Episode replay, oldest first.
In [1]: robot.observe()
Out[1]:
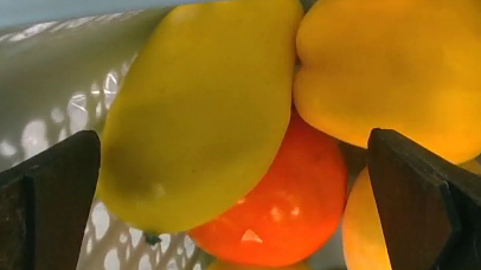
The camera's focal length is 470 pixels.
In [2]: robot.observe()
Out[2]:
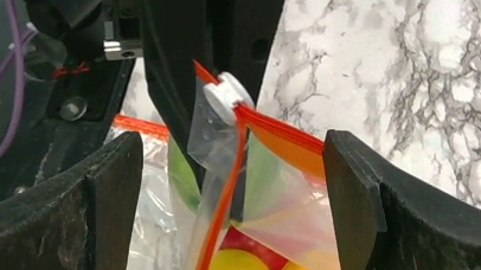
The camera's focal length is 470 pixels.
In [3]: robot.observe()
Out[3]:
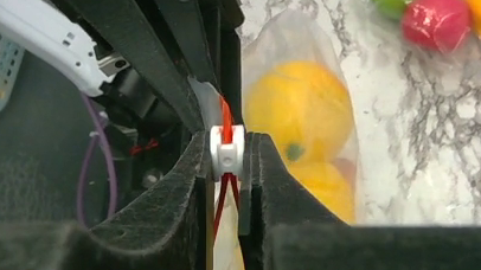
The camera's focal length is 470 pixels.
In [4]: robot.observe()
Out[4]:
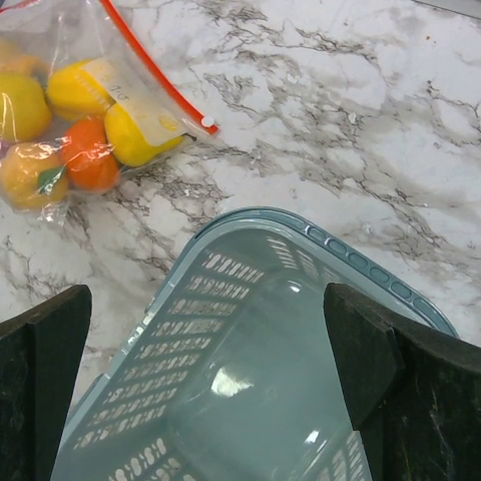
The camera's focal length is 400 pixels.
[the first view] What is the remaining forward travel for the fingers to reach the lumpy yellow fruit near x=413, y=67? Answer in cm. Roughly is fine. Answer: 2
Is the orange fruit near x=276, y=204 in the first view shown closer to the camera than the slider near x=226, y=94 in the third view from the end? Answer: No.
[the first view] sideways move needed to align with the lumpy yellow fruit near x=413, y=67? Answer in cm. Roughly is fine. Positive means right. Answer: +6
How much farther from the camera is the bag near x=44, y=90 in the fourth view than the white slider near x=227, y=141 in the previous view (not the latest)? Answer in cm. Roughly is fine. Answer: 35
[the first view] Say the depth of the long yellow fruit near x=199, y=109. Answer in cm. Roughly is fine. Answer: 14
